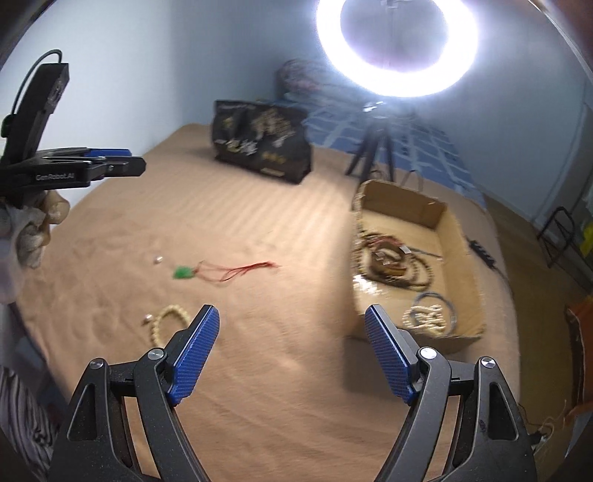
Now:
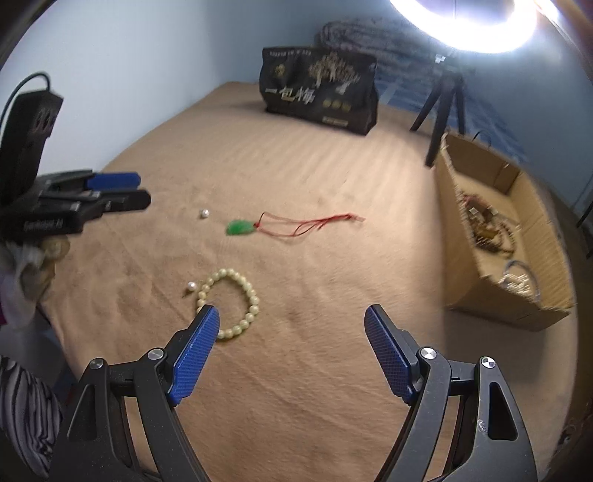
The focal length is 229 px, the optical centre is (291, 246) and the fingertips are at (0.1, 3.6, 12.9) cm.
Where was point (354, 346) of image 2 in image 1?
[264, 365]
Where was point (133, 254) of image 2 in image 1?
[104, 289]
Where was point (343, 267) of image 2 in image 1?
[258, 305]
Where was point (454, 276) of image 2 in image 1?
[350, 311]
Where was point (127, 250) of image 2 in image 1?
[99, 286]
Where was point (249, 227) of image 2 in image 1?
[190, 273]
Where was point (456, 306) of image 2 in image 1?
[352, 336]
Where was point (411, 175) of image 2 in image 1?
[333, 221]
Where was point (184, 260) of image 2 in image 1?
[143, 297]
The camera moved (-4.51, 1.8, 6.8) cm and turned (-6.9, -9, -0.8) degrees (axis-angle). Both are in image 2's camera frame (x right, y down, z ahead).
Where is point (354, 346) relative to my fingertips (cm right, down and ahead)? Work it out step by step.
In image 1: (264, 365)
Lens distortion: too large to triangulate
Depth ≈ 16.4 cm
Right of the camera ≈ 4.9 cm
Down from the camera ≈ 8.0 cm
From the fingertips = (right, down, depth) − fingertips = (4.9, 8.0, 16.4) − (0.1, 3.6, 12.9) = (4.8, 4.4, 3.5) cm
Between the fingers? no
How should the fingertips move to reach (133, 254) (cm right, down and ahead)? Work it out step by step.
In image 1: (104, 289)
Lens distortion: too large to triangulate
Depth ≈ 23.1 cm
Right of the camera ≈ -19.3 cm
Down from the camera ≈ 1.0 cm
From the fingertips = (right, down, depth) − fingertips = (-19.3, 1.0, 23.1) − (0.1, 3.6, 12.9) = (-19.4, -2.6, 10.2) cm
Between the fingers? no
